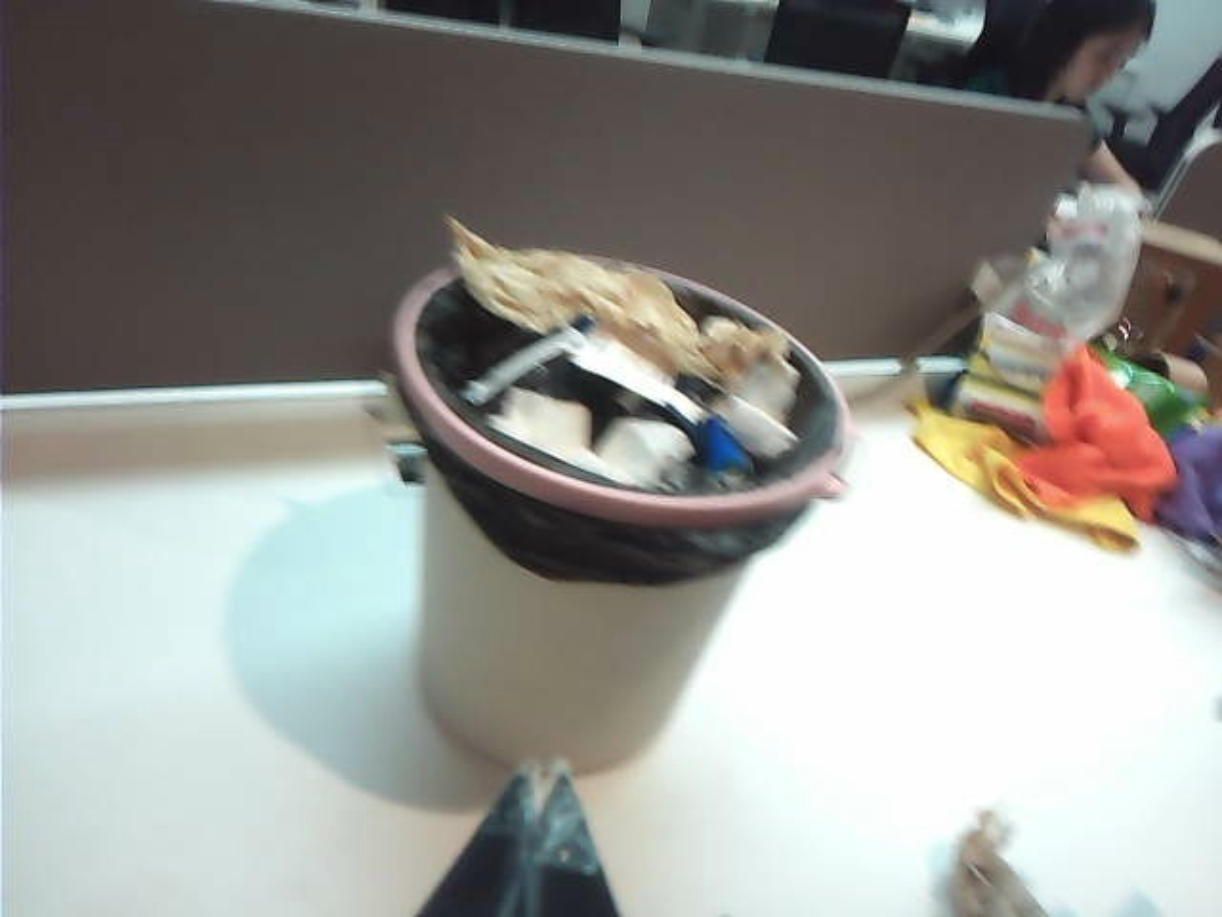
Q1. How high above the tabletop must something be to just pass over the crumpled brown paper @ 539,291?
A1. 0.274 m.

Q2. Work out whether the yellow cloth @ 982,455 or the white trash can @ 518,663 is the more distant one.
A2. The yellow cloth.

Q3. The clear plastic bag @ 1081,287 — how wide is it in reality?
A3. 0.108 m.

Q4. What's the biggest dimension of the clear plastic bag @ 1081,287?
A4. 0.197 m.

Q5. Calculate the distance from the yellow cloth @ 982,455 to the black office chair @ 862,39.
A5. 2.415 m.

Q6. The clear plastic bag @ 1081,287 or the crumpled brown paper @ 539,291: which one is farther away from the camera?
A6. The clear plastic bag.

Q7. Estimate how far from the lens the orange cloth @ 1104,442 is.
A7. 0.940 m.

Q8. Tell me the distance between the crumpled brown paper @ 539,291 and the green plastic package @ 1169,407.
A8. 0.823 m.

